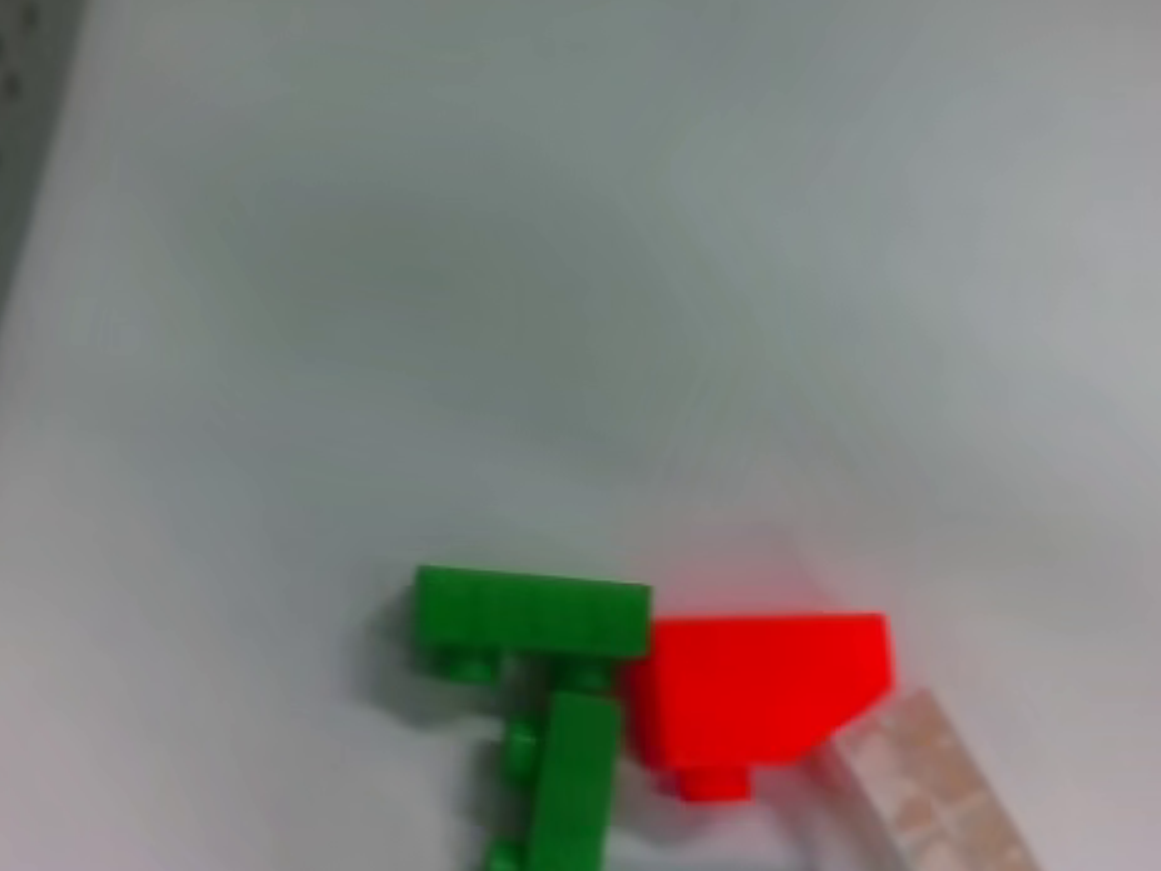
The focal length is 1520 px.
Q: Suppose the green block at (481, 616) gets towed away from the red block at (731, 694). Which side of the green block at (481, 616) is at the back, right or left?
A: Right.
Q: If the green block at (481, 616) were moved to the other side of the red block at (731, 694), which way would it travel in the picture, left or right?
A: Right.
